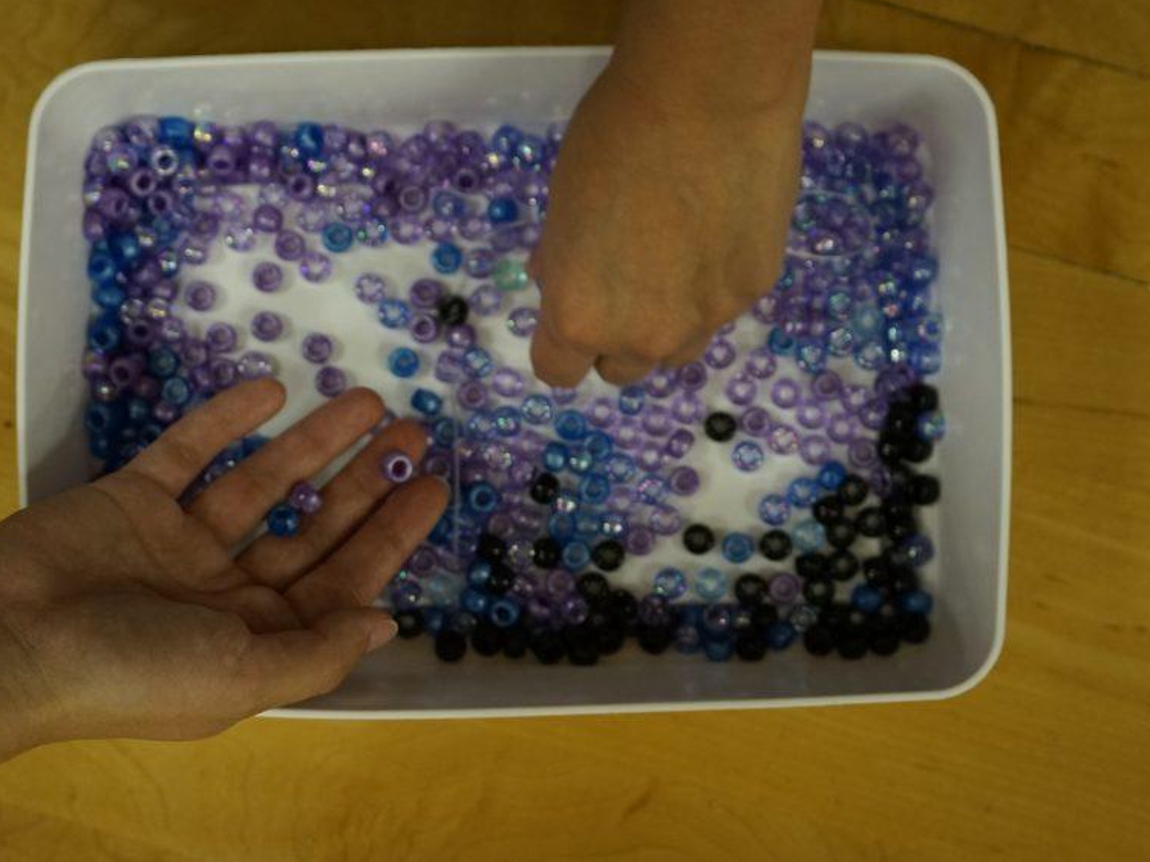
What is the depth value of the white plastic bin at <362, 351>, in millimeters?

The depth is 632 mm.

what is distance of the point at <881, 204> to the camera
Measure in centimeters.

Estimated at 62.8 cm.

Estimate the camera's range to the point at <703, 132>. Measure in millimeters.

Approximately 513 mm.

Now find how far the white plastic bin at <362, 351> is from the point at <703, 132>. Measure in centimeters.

Around 16.1 cm, point to point.

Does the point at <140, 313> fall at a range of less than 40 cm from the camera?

No

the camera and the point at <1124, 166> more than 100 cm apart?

No

